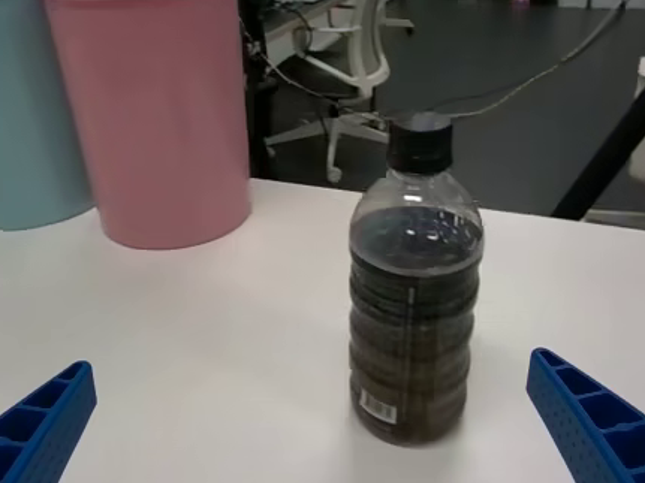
The real width of the bottle at (415, 307) is roughly 6.6 centimeters.
The camera sees the bottle at (415, 307) at a depth of 28.5 centimeters.
